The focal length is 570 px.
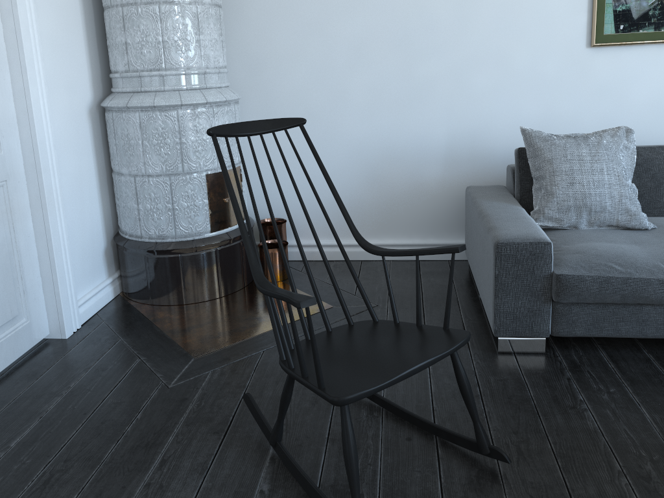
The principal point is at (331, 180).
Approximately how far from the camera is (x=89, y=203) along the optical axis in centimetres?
289

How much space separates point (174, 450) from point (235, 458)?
0.21 m

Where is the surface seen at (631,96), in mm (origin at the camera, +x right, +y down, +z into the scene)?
(1651, -462, 3143)

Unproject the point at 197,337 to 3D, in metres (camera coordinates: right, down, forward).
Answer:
(-0.61, 0.71, 2.58)

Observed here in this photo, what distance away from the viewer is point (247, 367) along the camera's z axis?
2305 millimetres

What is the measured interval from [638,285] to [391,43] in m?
1.79

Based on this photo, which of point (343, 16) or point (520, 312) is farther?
point (343, 16)

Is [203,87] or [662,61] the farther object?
[662,61]

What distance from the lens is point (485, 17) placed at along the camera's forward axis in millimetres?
3146

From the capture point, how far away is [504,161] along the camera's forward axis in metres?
3.29

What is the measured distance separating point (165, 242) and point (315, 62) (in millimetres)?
1309

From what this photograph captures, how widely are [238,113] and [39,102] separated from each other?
3.23ft

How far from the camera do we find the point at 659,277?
2.16m

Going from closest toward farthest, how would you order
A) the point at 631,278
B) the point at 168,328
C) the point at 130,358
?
the point at 631,278 → the point at 130,358 → the point at 168,328

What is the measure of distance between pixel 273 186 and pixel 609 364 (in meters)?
2.03

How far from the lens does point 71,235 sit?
2.72m

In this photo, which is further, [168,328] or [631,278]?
[168,328]

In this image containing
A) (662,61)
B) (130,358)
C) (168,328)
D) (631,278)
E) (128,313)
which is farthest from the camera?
(662,61)

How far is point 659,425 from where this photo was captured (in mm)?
1839

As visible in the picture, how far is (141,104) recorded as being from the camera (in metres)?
2.75

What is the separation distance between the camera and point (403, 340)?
5.61ft

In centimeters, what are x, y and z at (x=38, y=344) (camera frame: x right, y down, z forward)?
(-133, 74, 259)

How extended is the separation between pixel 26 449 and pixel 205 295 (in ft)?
3.93
